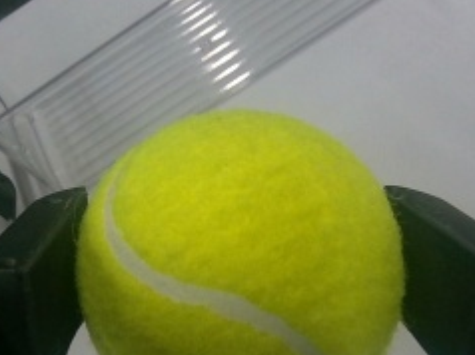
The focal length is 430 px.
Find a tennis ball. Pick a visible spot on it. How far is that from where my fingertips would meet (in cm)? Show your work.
Where the fingertips would meet: at (236, 258), depth ≈ 11.2 cm
Tennis ball: at (240, 262), depth ≈ 7.0 cm
Ahead = object depth - fingertip depth = 7.0 - 11.2 = -4.2 cm
Right of the fingertips ≈ -0.3 cm
Down from the fingertips ≈ -0.2 cm
Total distance = sqrt(ahead^2 + right^2 + down^2) = sqrt((-4.2)^2 + (-0.3)^2 + (-0.2)^2) = 4.2 cm
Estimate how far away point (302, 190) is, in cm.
7.6
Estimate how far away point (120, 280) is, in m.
0.08
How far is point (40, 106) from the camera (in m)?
0.30
